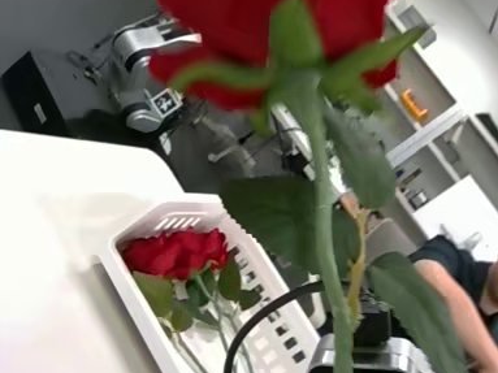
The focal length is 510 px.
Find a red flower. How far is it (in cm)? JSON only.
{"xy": [181, 256], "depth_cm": 69.3}
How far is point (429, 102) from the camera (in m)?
5.551
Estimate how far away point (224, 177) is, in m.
3.648
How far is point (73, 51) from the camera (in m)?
2.807
